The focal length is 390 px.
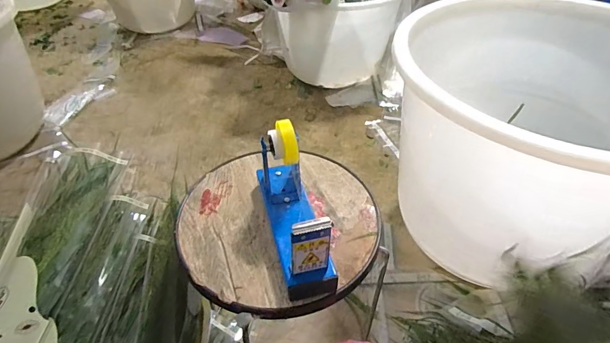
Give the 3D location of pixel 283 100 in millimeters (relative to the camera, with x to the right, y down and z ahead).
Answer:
(-90, -295, 1622)

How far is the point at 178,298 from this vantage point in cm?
58.9

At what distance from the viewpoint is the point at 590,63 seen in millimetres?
945

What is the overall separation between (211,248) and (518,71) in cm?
96.8

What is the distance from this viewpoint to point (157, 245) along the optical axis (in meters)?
0.641

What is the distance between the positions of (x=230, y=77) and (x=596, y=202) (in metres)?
1.459

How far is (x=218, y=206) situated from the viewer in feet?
1.873

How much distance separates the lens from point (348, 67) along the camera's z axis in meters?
1.567

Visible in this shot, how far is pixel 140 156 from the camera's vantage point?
1352mm

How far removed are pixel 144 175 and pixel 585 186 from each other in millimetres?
1191

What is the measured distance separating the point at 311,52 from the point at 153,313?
1203mm

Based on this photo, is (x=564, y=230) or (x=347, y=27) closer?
(x=564, y=230)

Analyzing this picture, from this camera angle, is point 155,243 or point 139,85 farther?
point 139,85

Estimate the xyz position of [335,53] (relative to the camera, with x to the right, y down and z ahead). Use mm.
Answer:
(115, -455, 1504)

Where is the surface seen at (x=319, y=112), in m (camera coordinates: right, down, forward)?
(0.056, -0.232, 1.540)

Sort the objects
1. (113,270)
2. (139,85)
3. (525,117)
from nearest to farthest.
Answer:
(113,270), (525,117), (139,85)

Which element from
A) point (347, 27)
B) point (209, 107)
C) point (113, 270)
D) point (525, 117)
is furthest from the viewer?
point (209, 107)

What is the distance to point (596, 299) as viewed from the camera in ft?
3.080

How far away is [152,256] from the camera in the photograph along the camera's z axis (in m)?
0.635

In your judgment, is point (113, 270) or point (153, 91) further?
point (153, 91)

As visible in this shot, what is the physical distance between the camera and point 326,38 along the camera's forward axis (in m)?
1.465

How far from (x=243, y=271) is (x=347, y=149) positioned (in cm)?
93.7

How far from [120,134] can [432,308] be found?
121.3 centimetres
